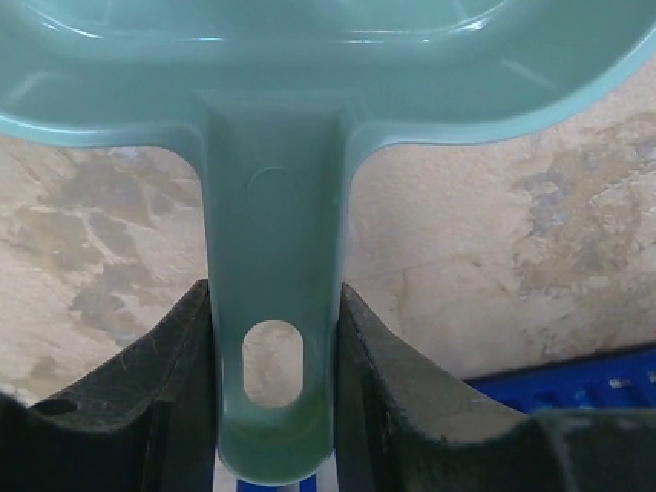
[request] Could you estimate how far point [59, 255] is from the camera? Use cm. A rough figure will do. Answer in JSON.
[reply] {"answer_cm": 18}
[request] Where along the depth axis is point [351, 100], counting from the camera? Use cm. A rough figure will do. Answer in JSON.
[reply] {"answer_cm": 11}
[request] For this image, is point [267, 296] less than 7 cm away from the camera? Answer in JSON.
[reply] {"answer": false}
